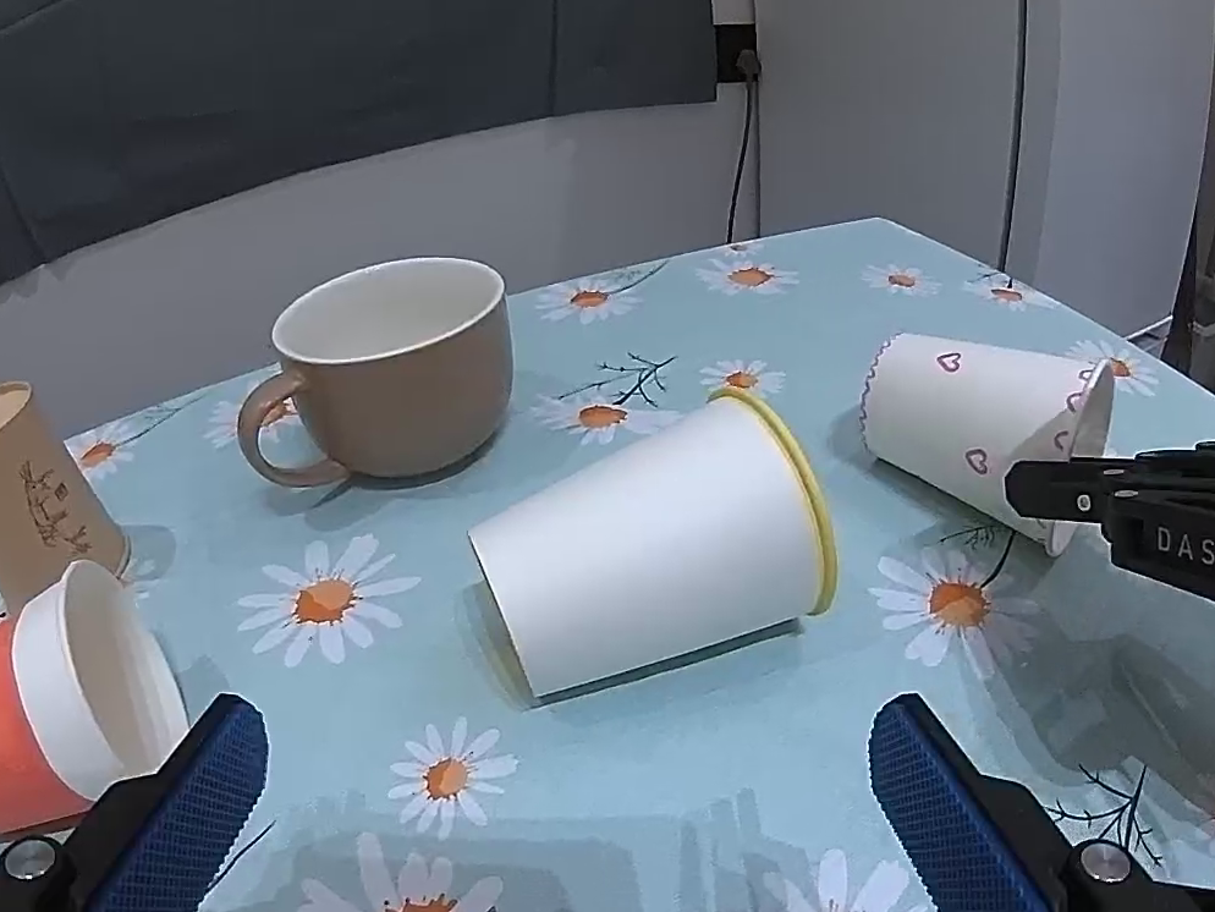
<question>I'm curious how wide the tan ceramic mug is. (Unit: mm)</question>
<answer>93 millimetres</answer>
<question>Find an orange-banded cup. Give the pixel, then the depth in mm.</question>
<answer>(17, 731), 154 millimetres</answer>
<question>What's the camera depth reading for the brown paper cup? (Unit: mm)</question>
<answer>235 millimetres</answer>
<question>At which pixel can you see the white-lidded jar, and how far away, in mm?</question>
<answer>Not found</answer>
